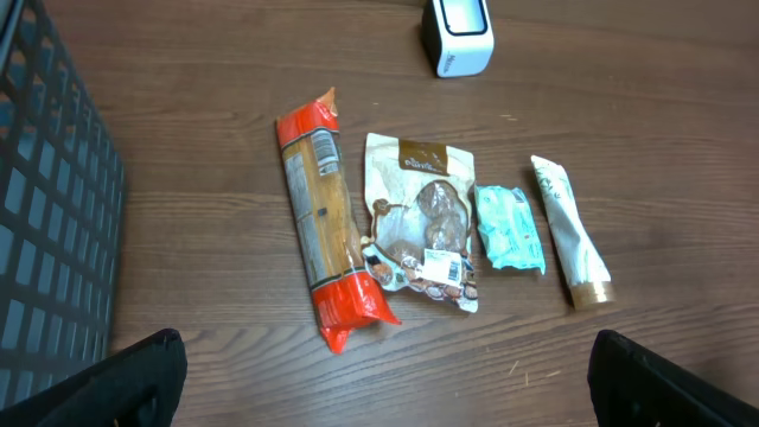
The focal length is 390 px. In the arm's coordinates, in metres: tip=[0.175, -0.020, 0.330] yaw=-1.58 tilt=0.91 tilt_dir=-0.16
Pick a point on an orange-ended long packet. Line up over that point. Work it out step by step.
Orange-ended long packet: at (346, 292)
Going straight down, the gripper lands at: (313, 384)
Error right in the image ≈ 0.024 m
Error up in the image ≈ 0.085 m
Image right, in the arm's axes = (cos(yaw), sin(yaw)) = (cos(-1.58), sin(-1.58)) = (-0.009, -1.000)
Image up, in the arm's axes = (-sin(yaw), cos(yaw)) = (1.000, -0.009)
Move = error right × image right + error up × image up = 0.024 × (-0.009, -1.000) + 0.085 × (1.000, -0.009) = (0.085, -0.025) m
New position = tip + move = (0.175, -0.020) + (0.085, -0.025) = (0.260, -0.045) m
Length of the move = √(0.085² + (-0.025)²) = 0.089 m
Lined up before moving (within 0.02 m)? 0.089 ≥ 0.02, so no
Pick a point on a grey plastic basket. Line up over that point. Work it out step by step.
Grey plastic basket: at (62, 167)
Going straight down, the gripper lands at: (313, 384)
Error right in the image ≈ -0.195 m
Error up in the image ≈ 0.133 m
Image right, in the arm's axes = (cos(yaw), sin(yaw)) = (cos(-1.58), sin(-1.58)) = (-0.009, -1.000)
Image up, in the arm's axes = (-sin(yaw), cos(yaw)) = (1.000, -0.009)
Move = error right × image right + error up × image up = -0.195 × (-0.009, -1.000) + 0.133 × (1.000, -0.009) = (0.135, 0.194) m
New position = tip + move = (0.175, -0.020) + (0.135, 0.194) = (0.310, 0.174) m
Length of the move = √(0.135² + 0.194²) = 0.236 m
Lined up before moving (within 0.02 m)? 0.236 ≥ 0.02, so no
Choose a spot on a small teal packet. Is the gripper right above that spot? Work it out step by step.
Small teal packet: at (506, 229)
Going straight down, the gripper lands at: (313, 384)
Error right in the image ≈ 0.226 m
Error up in the image ≈ 0.183 m
Image right, in the arm's axes = (cos(yaw), sin(yaw)) = (cos(-1.58), sin(-1.58)) = (-0.009, -1.000)
Image up, in the arm's axes = (-sin(yaw), cos(yaw)) = (1.000, -0.009)
Move = error right × image right + error up × image up = 0.226 × (-0.009, -1.000) + 0.183 × (1.000, -0.009) = (0.181, -0.228) m
New position = tip + move = (0.175, -0.020) + (0.181, -0.228) = (0.356, -0.248) m
Length of the move = √(0.181² + (-0.228)²) = 0.291 m
Lined up (within 0.02 m)? 0.291 ≥ 0.02, so no
